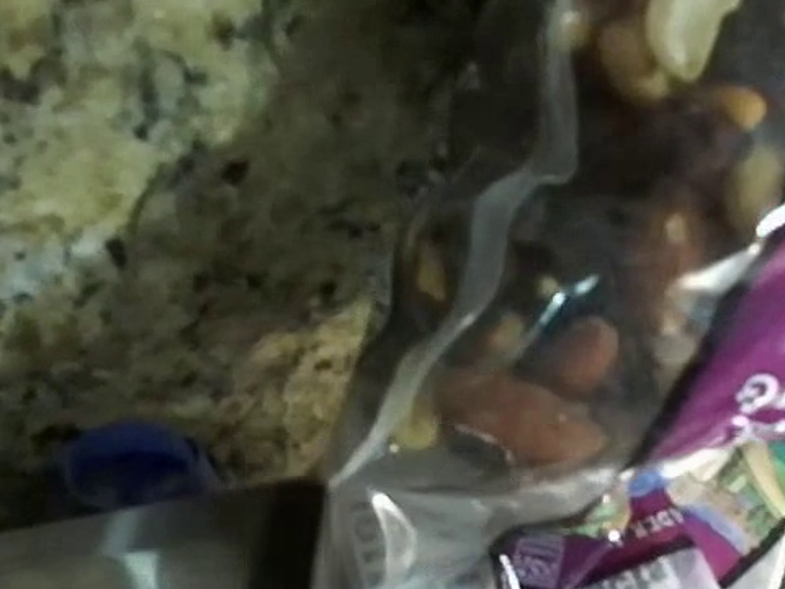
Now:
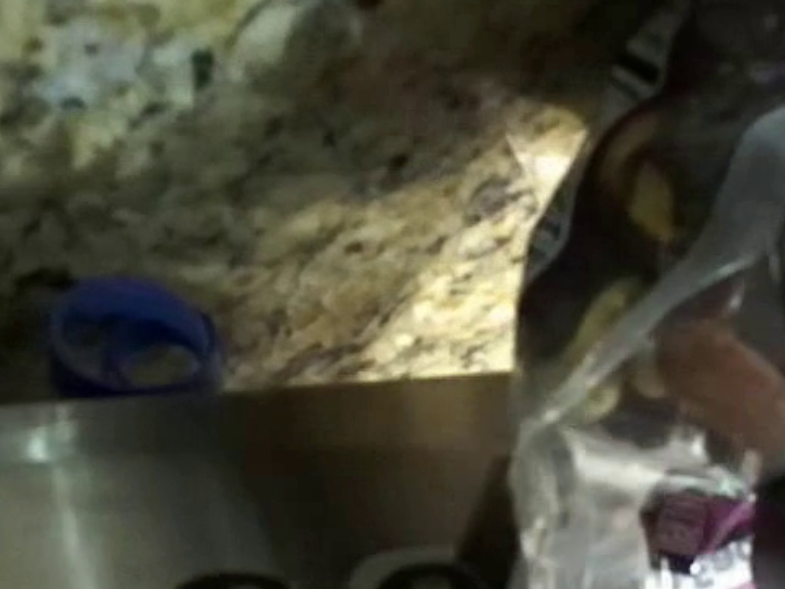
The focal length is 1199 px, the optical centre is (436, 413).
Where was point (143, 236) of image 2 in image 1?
[125, 387]
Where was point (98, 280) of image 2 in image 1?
[100, 428]
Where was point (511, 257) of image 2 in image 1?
hidden
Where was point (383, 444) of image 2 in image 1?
hidden
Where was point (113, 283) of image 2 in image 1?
[115, 429]
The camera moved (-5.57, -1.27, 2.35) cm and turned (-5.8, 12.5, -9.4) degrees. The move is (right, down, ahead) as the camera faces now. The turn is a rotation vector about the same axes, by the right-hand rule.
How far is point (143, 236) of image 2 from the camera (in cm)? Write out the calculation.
Same point in image 1: (125, 387)
Lens distortion: small
Corrected for the turn = (125, 387) rotated by (5.8, -12.5, 9.4) degrees = (-160, 179)
Disparity in x = -160 - 143 = -303 px
Pixels from centre = -160 - 436 = -596 px
Depth = (focal length * move right - pixels from centre * move ahead) / disparity = (1199 * (-5.57) - (-596) * 2.35) / (-303) = (-6678.43 - (-1400.6)) / (-303) = -5277.83 / (-303) = 17.4 cm
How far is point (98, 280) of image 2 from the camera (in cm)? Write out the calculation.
Same point in image 1: (100, 428)
Lens distortion: small
Corrected for the turn = (100, 428) rotated by (5.8, -12.5, 9.4) degrees = (-195, 219)
Disparity in x = -195 - 98 = -293 px
Pixels from centre = -195 - 436 = -631 px
Depth = (focal length * move right - pixels from centre * move ahead) / disparity = (1199 * (-5.57) - (-631) * 2.35) / (-293) = (-6678.43 - (-1482.85)) / (-293) = -5195.58 / (-293) = 17.7 cm
